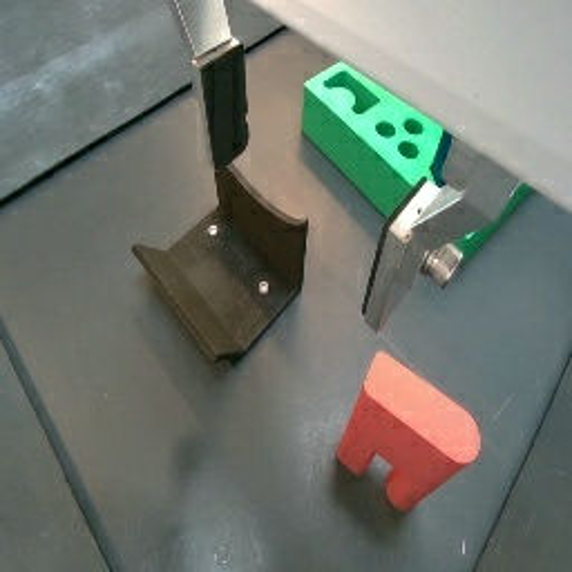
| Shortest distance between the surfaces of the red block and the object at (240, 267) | 9 centimeters |
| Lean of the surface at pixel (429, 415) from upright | 89 degrees |
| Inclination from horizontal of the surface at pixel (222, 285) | 0 degrees |
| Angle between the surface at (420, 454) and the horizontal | 88 degrees |
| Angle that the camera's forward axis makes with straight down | 35 degrees |
